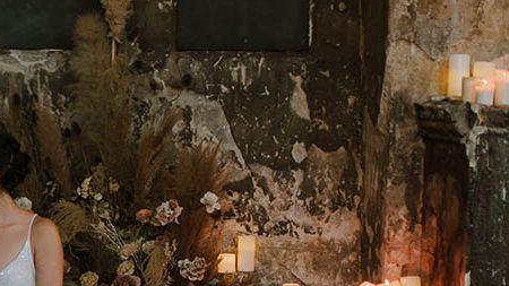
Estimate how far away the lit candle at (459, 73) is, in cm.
660.5
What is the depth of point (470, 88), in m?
6.30
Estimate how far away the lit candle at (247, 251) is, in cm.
768.4
